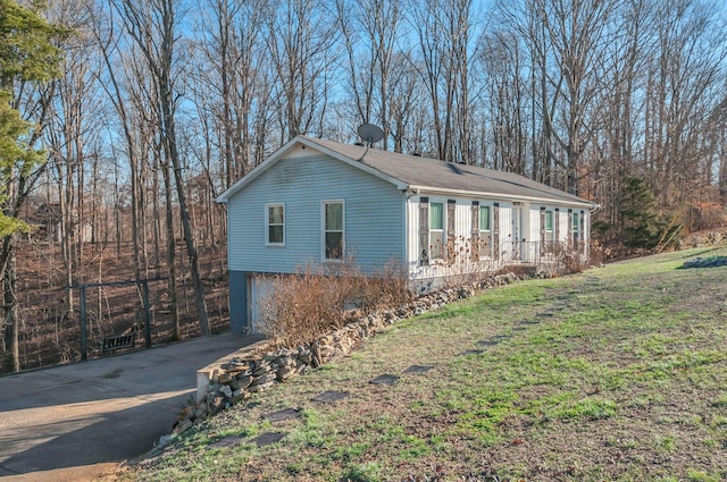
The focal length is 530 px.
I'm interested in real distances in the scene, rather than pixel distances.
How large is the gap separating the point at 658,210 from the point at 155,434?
26.9 meters

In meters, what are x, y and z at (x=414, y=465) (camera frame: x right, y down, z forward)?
(0.40, 1.78, 4.21)

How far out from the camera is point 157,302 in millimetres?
25406

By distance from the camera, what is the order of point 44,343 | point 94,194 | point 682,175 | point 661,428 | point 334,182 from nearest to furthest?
1. point 661,428
2. point 334,182
3. point 44,343
4. point 94,194
5. point 682,175

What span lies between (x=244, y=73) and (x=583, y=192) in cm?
2277

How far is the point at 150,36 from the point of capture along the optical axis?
18234mm

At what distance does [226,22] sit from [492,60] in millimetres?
18547

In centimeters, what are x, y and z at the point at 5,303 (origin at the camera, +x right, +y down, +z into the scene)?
(-1161, 202, 1725)

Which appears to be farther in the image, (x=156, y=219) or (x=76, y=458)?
(x=156, y=219)

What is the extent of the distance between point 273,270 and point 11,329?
8.39 metres

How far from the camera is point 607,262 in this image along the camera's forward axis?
859 inches

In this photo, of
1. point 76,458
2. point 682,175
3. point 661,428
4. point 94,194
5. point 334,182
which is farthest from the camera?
point 682,175

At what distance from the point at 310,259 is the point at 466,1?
70.1ft

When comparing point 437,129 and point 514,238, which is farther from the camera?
point 437,129

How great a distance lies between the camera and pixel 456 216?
14.5 meters

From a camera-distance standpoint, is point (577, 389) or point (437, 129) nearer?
point (577, 389)

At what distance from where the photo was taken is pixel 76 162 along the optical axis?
62.4ft

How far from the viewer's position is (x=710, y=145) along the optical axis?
33.2 meters

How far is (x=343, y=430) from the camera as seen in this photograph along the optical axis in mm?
5141

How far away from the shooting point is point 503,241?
16.5 m

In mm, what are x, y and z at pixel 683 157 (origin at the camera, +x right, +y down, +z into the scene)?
(19144, -5032, 31891)

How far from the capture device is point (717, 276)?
33.8 ft

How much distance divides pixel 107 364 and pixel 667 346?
11127mm
